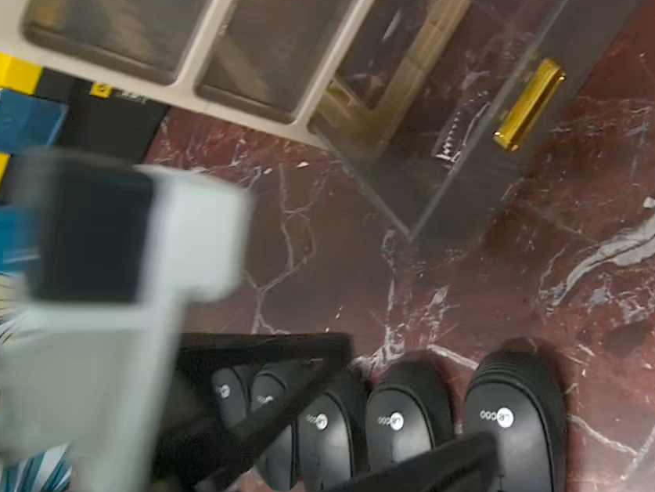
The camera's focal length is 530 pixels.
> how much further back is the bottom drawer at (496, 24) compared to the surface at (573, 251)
about 2.1 inches
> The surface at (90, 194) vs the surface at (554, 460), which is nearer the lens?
the surface at (90, 194)
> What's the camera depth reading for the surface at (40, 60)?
about 10.5 inches
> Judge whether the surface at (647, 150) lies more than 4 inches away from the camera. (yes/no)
yes
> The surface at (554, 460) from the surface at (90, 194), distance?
about 9.7 inches
